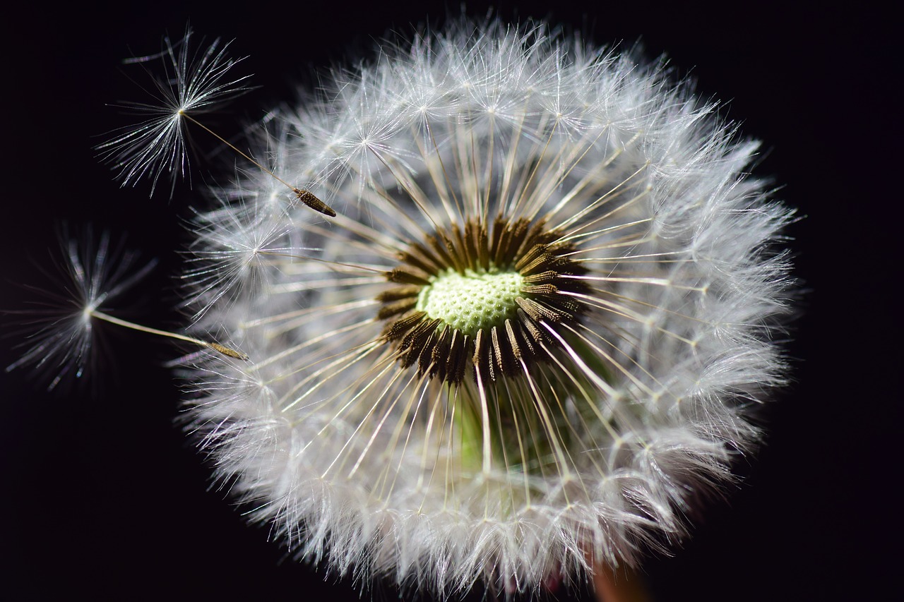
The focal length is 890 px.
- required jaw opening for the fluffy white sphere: 4.3 cm.
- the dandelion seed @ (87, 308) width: 1.4 cm.
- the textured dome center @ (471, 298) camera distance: 6.1 cm.
